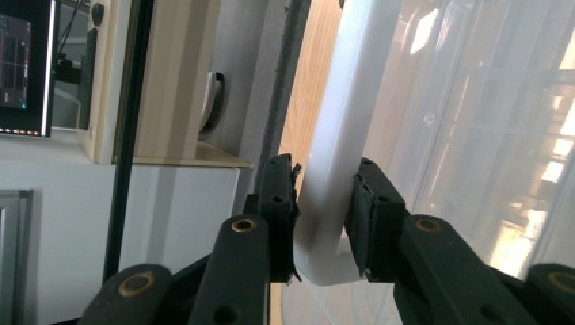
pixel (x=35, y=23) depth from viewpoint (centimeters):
130
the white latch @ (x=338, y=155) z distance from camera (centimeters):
9
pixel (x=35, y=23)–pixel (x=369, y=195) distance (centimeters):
178
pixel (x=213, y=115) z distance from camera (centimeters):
198
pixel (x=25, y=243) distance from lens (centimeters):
109
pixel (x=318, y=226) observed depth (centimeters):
10
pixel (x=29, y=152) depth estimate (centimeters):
115
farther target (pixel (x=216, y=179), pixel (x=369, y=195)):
pixel (x=216, y=179)
